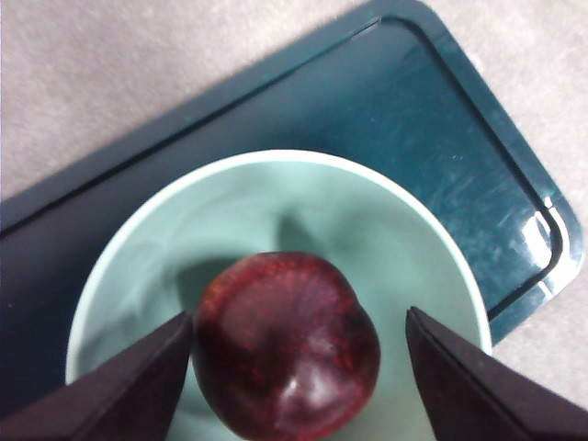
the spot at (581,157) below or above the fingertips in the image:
above
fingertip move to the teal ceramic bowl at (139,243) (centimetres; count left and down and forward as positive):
[4.9, -2.2, 0.8]
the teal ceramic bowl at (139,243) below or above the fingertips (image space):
above
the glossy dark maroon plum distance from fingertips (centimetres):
1.5
